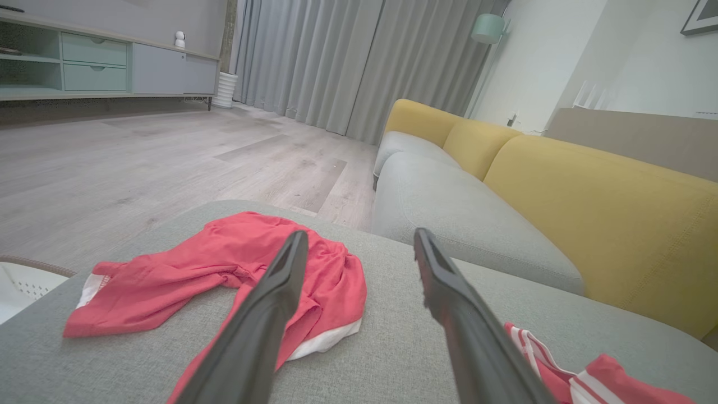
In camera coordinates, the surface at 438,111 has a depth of 286 cm.
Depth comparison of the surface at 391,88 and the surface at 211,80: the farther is the surface at 391,88.
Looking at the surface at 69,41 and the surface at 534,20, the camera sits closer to the surface at 69,41.
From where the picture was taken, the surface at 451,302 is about 7 cm away.
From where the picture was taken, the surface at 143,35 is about 215 cm away.
